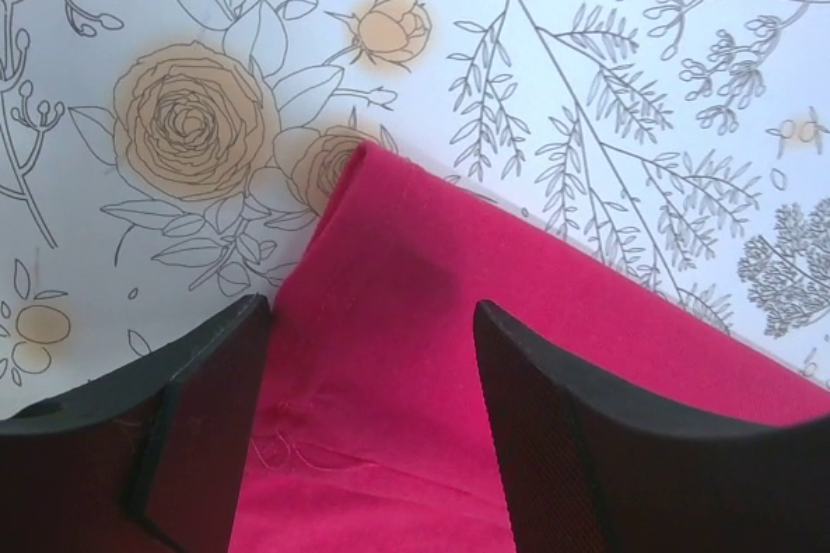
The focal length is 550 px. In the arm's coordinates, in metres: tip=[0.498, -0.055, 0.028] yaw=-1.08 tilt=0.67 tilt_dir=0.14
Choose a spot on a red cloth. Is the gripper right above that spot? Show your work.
Red cloth: pixel (371, 478)
Spot straight below the gripper: (359, 301)
Gap right in the image: about 0.004 m
Gap up in the image: about -0.061 m
Image right, in the arm's axes = (cos(yaw), sin(yaw)) = (cos(-1.08), sin(-1.08)) = (0.471, -0.882)
Image up, in the arm's axes = (-sin(yaw), cos(yaw)) = (0.882, 0.471)
Move = gap right * image right + gap up * image up = 0.004 * (0.471, -0.882) + (-0.061) * (0.882, 0.471) = (-0.052, -0.032) m
Target = tip + move = (0.498, -0.055) + (-0.052, -0.032) = (0.446, -0.087) m
Distance to move = sqrt((-0.052)^2 + (-0.032)^2) = 0.061 m
Lined up (within 0.02 m)? 0.061 >= 0.02, so no
